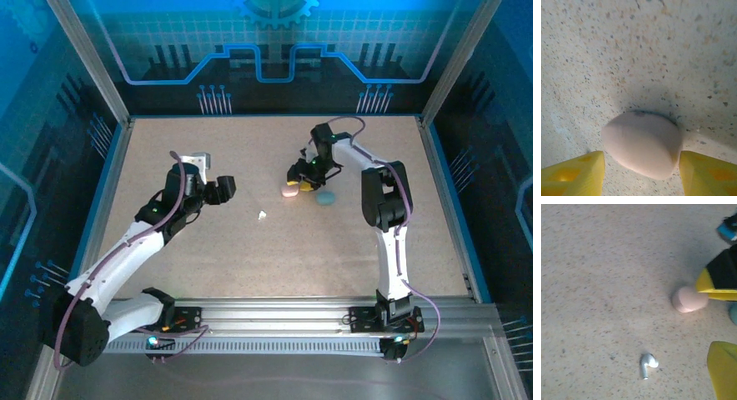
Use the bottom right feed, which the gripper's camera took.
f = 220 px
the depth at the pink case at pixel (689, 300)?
The depth is 13.3 inches.

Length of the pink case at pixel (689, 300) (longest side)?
Best guess, 2.4 inches.

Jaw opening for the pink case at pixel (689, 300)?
It measures about 1.7 inches.

